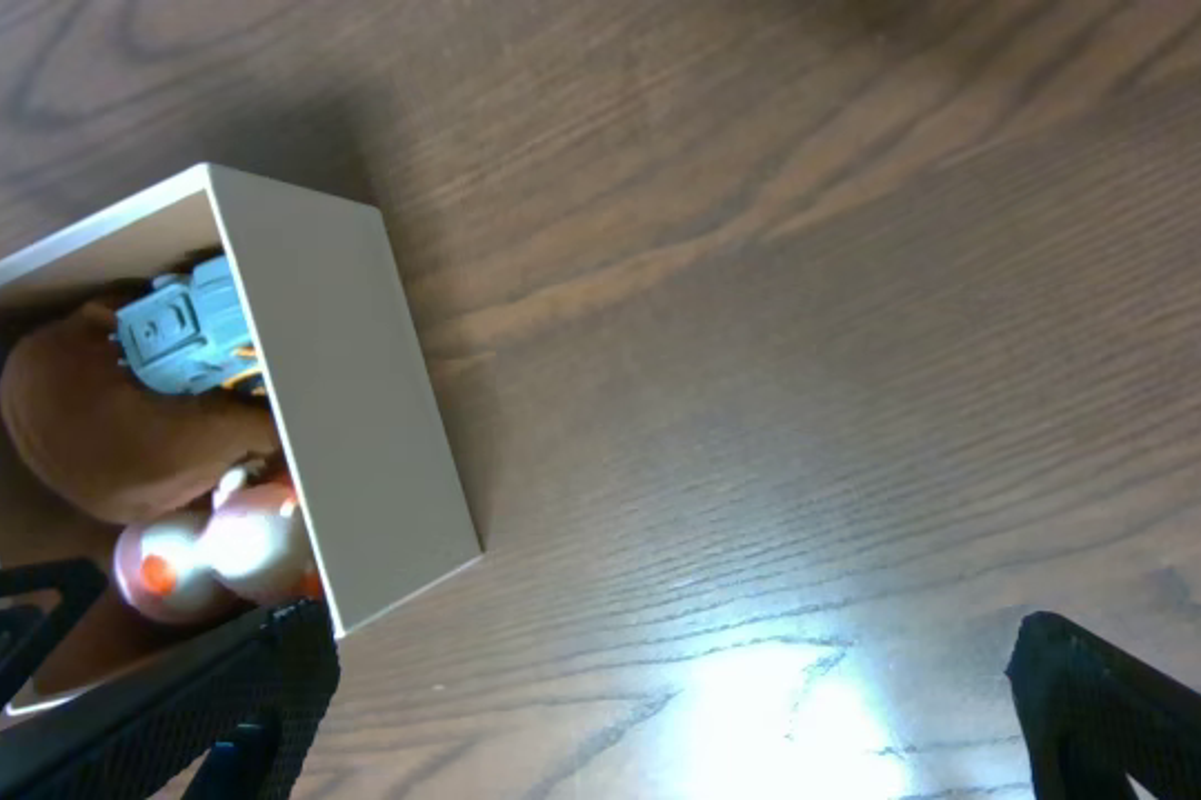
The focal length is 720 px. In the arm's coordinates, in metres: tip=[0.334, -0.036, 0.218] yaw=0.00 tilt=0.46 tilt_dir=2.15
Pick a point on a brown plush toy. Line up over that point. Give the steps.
Brown plush toy: pixel (132, 447)
Going straight down, the gripper lands at: (806, 451)
Error right in the image ~ -0.295 m
Error up in the image ~ -0.002 m
Image right, in the arm's axes = (cos(yaw), sin(yaw)) = (cos(0.00), sin(0.00)) = (1.000, 0.000)
Image up, in the arm's axes = (-sin(yaw), cos(yaw)) = (0.000, 1.000)
Move = error right * image right + error up * image up = -0.295 * (1.000, 0.000) + (-0.002) * (0.000, 1.000) = (-0.295, -0.002) m
Goal = tip + move = (0.334, -0.036) + (-0.295, -0.002) = (0.039, -0.038) m
Distance to move = sqrt((-0.295)**2 + (-0.002)**2) = 0.295 m
Lined up already (within 0.02 m)? 0.295 >= 0.02, so no
